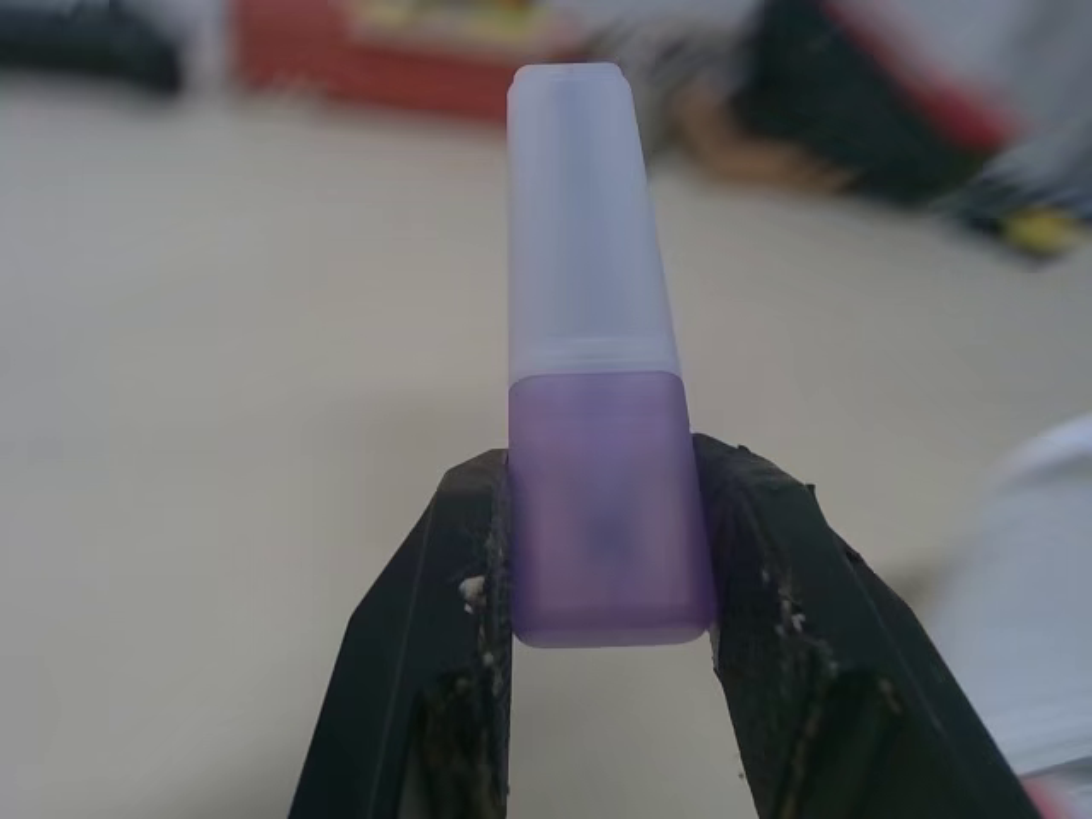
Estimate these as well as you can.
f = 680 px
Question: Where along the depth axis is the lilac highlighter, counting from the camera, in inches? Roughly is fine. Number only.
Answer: 3

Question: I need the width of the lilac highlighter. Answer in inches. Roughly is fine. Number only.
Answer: 1

